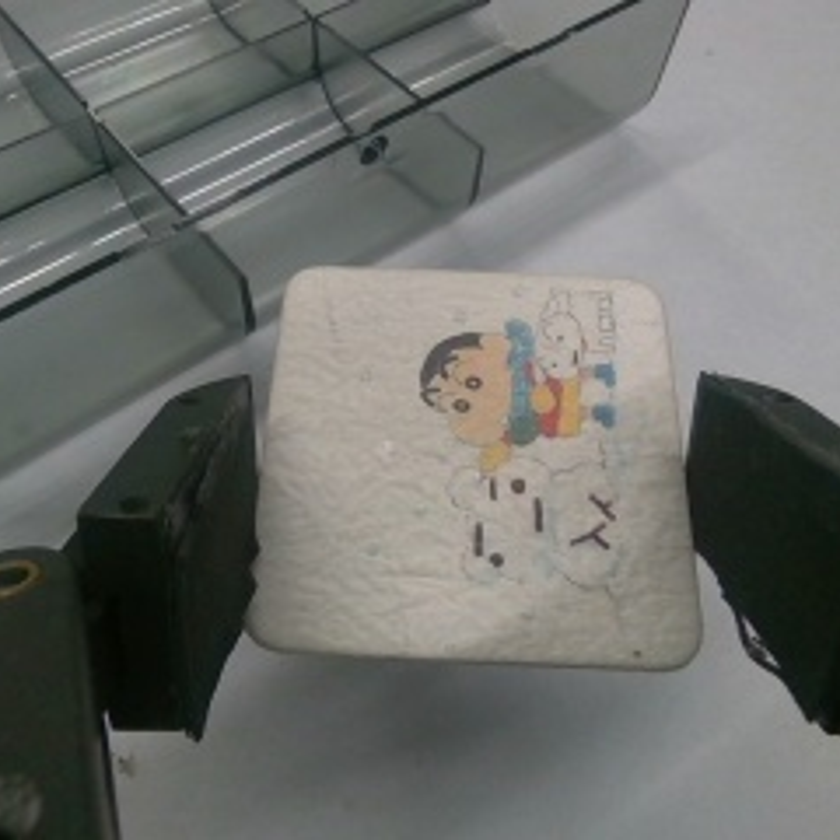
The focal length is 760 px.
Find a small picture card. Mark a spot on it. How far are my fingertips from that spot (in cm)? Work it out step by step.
Where the fingertips would meet: at (463, 433), depth ≈ 11.2 cm
Small picture card: at (474, 509), depth ≈ 9.0 cm
Forward = object depth - fingertip depth = 9.0 - 11.2 = -2.2 cm
Right of the fingertips ≈ -0.1 cm
Down from the fingertips ≈ 0.9 cm
Total distance = sqrt(forward^2 + right^2 + down^2) = sqrt((-2.2)^2 + (-0.1)^2 + 0.9^2) = 2.4 cm
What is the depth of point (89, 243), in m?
0.171
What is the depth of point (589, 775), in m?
0.121
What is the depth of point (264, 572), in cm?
8.9
